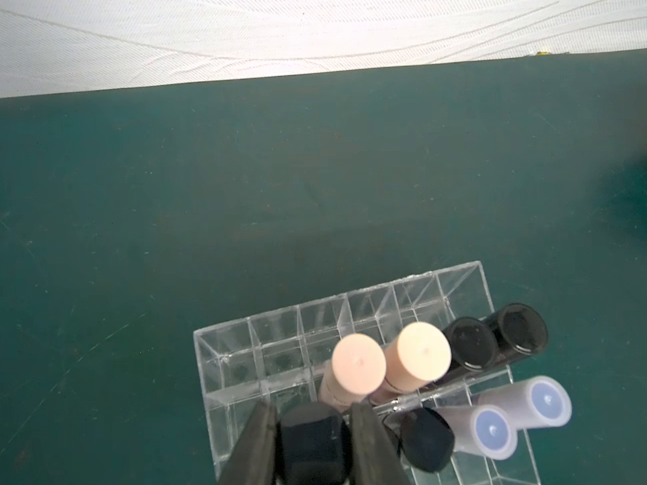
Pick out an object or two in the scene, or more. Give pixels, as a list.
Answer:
- clear organizer (235,354)

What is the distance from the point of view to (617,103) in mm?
346

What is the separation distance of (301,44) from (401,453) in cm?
33.0

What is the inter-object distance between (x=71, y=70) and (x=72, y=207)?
0.453 feet

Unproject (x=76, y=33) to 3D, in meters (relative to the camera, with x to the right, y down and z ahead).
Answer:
(-0.213, -0.169, 0.277)

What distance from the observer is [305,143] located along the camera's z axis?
0.974ft

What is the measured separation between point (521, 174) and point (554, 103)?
106 millimetres

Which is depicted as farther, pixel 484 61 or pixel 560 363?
pixel 484 61

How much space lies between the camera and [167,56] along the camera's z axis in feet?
1.010

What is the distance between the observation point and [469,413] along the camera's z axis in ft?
0.431

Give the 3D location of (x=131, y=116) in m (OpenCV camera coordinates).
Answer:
(-0.176, -0.108, 0.299)

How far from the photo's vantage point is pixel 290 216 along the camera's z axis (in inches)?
10.39

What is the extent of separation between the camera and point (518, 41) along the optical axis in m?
0.370

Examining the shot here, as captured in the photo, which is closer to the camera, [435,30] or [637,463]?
[637,463]

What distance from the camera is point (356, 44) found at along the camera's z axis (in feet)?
1.120

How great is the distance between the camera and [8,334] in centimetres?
21.1

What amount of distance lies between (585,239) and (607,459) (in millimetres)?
144

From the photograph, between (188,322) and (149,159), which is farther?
(149,159)
